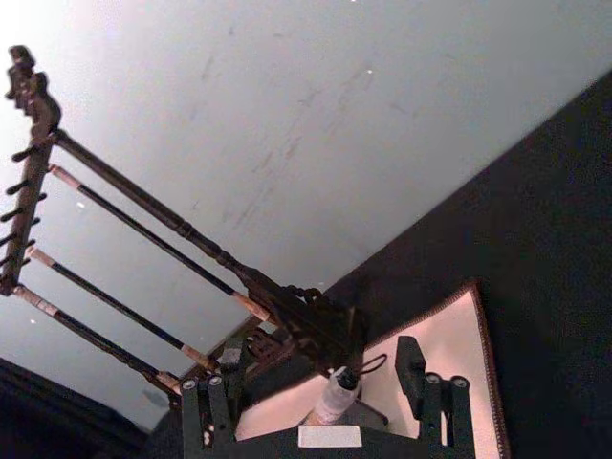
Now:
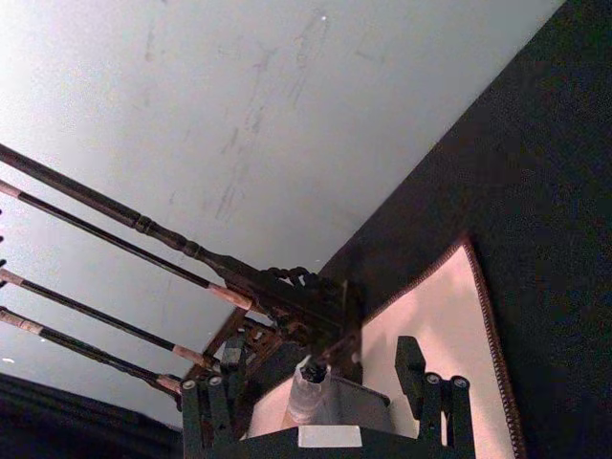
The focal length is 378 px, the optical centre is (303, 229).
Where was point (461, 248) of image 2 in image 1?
[468, 293]
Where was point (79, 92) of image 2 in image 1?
[132, 96]
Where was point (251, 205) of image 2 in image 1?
[269, 222]
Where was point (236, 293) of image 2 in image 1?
[256, 303]
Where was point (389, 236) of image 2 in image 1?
[397, 272]
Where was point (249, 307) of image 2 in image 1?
[266, 318]
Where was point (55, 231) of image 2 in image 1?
[74, 218]
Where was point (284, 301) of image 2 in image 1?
[299, 318]
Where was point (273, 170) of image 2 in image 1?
[297, 195]
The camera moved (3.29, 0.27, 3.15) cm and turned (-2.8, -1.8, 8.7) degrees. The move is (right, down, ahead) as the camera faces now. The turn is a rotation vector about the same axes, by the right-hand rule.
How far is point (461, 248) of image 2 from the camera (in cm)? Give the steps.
In image 1: (468, 293)
Lens distortion: small
Without the rotation = (468, 293) rotated by (2.8, 1.8, -8.7) degrees = (488, 248)
Parallax in x = 488 - 461 = 27 px
Pixels from centre = 488 - 303 = 185 px
Depth = (focal length · move right - pixels from centre · move ahead) / parallax = (378 · 3.29 - 185 · 3.15) / 27 = (1243.62 - 582.75) / 27 = 660.87 / 27 = 24.5 cm
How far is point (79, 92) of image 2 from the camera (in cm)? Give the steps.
In image 1: (132, 96)
Lens distortion: small
Without the rotation = (132, 96) rotated by (2.8, 1.8, -8.7) degrees = (124, 104)
Parallax in x = 124 - 79 = 45 px
Pixels from centre = 124 - 303 = -179 px
Depth = (focal length · move right - pixels from centre · move ahead) / parallax = (378 · 3.29 - (-179) · 3.15) / 45 = (1243.62 - (-563.85)) / 45 = 1807.47 / 45 = 40.2 cm
